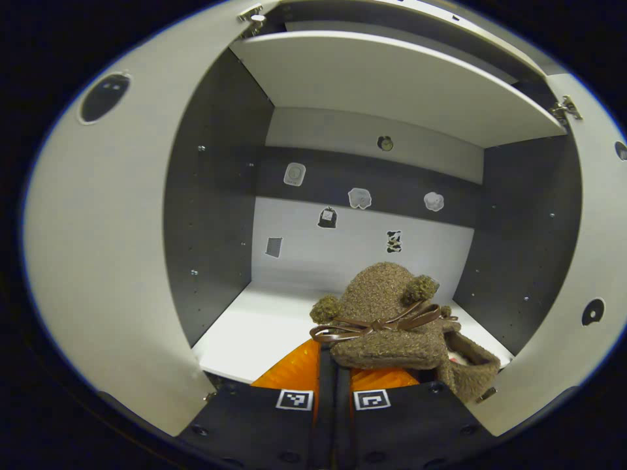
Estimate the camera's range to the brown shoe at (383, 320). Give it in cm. 11.0
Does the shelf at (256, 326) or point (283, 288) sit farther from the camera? point (283, 288)
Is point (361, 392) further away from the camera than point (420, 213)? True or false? false
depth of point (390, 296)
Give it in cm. 13.1
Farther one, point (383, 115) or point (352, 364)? point (383, 115)
